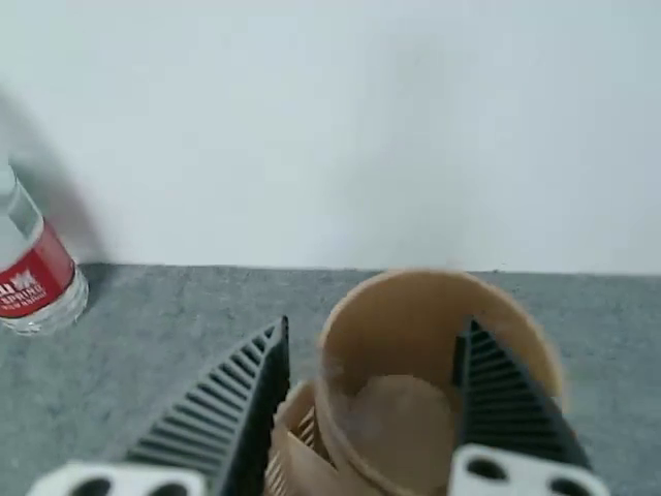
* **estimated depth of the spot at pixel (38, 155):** 31 cm
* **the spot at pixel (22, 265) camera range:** 29 cm
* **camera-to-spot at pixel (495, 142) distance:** 27 cm
